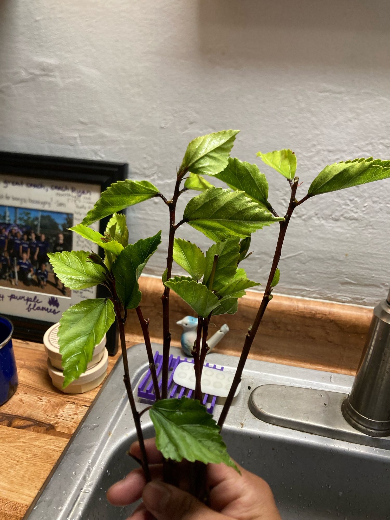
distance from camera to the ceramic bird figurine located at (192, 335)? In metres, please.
0.661m

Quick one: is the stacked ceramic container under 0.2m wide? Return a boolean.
True

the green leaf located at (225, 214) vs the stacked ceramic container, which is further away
The stacked ceramic container

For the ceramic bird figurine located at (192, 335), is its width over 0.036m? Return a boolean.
True

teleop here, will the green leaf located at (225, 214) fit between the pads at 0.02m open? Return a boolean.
False

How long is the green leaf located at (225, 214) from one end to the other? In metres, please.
0.072m

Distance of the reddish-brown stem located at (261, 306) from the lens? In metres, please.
0.373m

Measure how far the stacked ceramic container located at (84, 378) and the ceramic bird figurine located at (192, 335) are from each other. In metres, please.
0.155m

